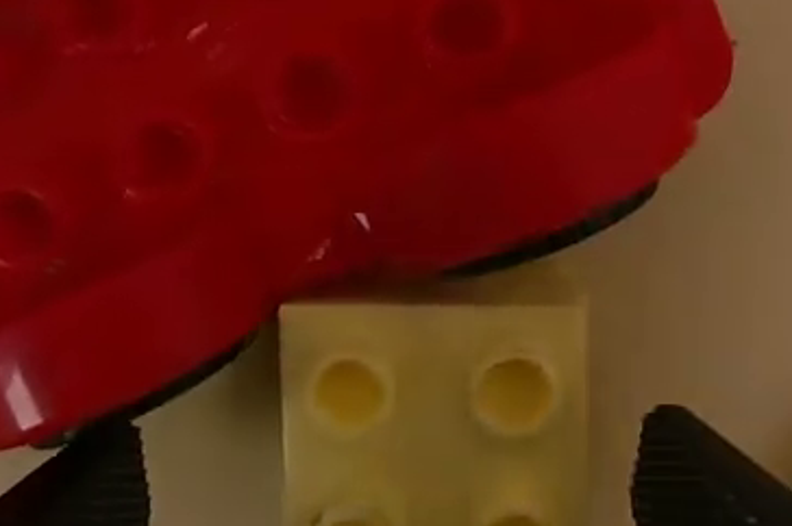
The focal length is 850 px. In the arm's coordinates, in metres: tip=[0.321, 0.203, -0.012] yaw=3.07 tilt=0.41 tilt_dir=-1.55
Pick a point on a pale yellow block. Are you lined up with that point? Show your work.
Pale yellow block: pixel (436, 405)
Where the gripper would land: (392, 459)
Offset right in the image: about 0.004 m
Offset up in the image: about 0.009 m
Image right, in the arm's axes = (cos(yaw), sin(yaw)) = (cos(3.07), sin(3.07)) = (-0.997, 0.072)
Image up, in the arm's axes = (-sin(yaw), cos(yaw)) = (-0.072, -0.997)
Move = offset right * image right + offset up * image up = 0.004 * (-0.997, 0.072) + 0.009 * (-0.072, -0.997) = (-0.005, -0.009) m
Goal = tip + move = (0.321, 0.203) + (-0.005, -0.009) = (0.316, 0.194) m
Distance to move = sqrt((-0.005)^2 + (-0.009)^2) = 0.010 m
Lined up (within 0.02 m)? 0.010 < 0.02, so yes
